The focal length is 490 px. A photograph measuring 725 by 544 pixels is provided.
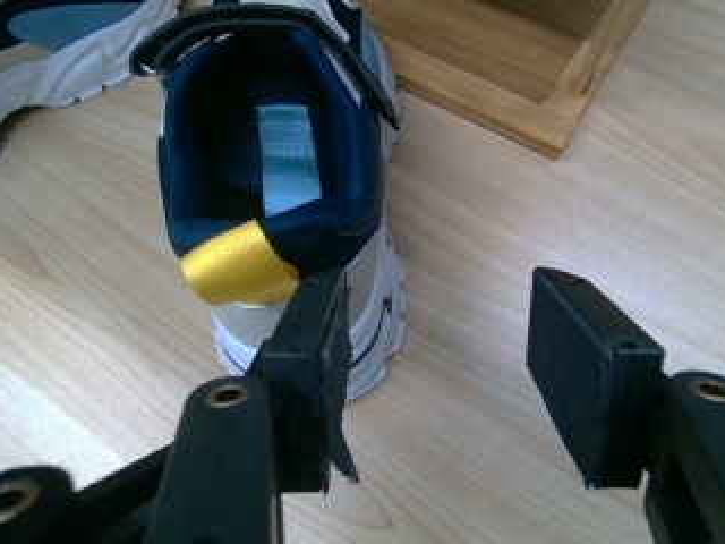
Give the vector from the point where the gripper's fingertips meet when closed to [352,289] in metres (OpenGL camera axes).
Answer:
(-0.021, 0.001, -0.059)

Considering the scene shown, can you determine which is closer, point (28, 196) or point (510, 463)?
point (510, 463)

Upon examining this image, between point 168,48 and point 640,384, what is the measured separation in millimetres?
167

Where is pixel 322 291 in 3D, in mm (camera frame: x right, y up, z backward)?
(-8, -4, -99)

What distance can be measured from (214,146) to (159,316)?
89 mm

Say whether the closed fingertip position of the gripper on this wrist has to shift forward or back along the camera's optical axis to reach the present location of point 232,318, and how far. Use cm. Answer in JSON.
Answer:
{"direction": "forward", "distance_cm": 5.5}

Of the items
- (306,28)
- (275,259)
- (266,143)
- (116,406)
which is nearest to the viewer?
(275,259)

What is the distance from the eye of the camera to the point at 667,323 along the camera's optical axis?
209 mm

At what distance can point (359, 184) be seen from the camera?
0.156 metres

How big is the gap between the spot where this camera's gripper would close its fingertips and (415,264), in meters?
0.120

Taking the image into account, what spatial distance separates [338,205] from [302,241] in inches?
0.66

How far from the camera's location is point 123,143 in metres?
0.272

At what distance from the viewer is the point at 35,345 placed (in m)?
0.231

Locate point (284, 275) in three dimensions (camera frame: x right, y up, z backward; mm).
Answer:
(-18, -1, -120)

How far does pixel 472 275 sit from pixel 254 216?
102 mm

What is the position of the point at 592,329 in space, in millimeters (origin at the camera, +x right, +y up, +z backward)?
(36, -9, -75)

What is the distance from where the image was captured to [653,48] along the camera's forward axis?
26.9cm

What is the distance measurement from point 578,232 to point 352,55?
0.135m

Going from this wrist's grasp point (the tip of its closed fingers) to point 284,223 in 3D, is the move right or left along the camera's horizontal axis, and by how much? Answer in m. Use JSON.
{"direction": "left", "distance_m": 0.037}

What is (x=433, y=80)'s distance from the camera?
260 mm

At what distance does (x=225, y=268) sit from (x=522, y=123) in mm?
187

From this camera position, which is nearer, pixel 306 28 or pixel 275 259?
pixel 275 259

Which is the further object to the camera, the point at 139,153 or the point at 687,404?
the point at 139,153

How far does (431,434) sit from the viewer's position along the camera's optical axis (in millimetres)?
200

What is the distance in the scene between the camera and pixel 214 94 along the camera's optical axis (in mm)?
185

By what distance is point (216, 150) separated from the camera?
0.189m

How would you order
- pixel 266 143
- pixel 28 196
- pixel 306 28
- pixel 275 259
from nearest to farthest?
pixel 275 259 < pixel 306 28 < pixel 266 143 < pixel 28 196
